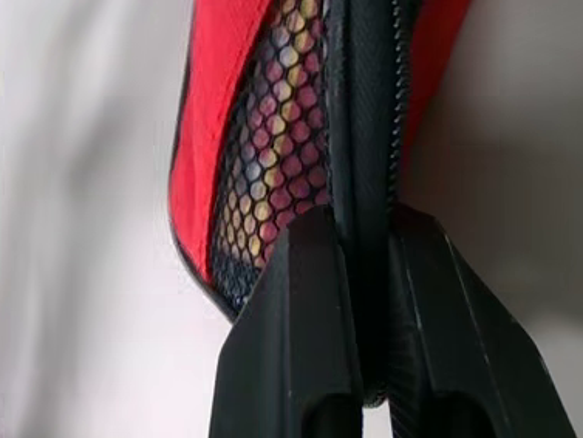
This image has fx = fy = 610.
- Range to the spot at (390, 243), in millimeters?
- I'd say 81 mm.
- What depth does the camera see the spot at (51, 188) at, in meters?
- Around 0.35 m.
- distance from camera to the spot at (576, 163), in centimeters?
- Looks like 9 cm.
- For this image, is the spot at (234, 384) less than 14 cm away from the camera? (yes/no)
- yes
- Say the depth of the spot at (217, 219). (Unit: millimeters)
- Somewhere near 125 mm.
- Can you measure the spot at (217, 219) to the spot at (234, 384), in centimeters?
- They're about 6 cm apart.
